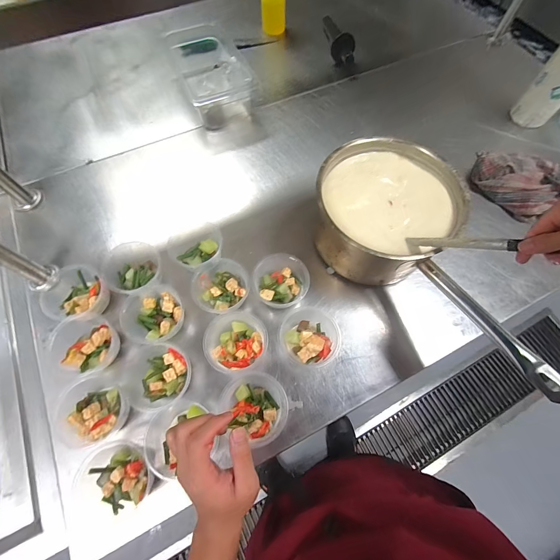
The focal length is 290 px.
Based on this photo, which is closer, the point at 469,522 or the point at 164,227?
the point at 469,522

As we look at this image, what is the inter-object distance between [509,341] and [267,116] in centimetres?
73.5

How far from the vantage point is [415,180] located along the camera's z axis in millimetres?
539

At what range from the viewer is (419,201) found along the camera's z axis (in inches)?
20.49

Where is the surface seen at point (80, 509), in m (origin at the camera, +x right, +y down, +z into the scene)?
(-0.302, 0.348, 0.439)

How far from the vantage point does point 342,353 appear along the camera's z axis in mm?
523

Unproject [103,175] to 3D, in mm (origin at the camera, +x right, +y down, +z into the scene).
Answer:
(-412, -245, 676)

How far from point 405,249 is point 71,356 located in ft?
1.88

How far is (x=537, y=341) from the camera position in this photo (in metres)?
1.41

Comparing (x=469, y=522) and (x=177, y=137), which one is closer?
(x=469, y=522)

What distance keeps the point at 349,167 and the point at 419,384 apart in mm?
1124

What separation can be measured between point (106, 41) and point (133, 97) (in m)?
0.30

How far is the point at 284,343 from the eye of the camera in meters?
0.52

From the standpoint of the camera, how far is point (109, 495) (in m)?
0.41

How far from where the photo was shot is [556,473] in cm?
149.0

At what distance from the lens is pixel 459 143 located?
2.546 feet

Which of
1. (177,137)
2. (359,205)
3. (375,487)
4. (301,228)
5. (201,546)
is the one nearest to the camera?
(201,546)

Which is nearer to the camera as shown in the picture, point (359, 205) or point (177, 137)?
point (359, 205)

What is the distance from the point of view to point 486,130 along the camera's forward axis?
0.78 meters

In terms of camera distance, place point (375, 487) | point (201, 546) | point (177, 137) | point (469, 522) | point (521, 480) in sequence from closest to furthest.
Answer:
point (469, 522)
point (201, 546)
point (375, 487)
point (177, 137)
point (521, 480)

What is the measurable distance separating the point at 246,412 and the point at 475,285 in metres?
0.51

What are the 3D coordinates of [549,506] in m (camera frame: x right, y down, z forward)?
(1.371, 1.149, 1.469)

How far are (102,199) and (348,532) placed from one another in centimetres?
73.1
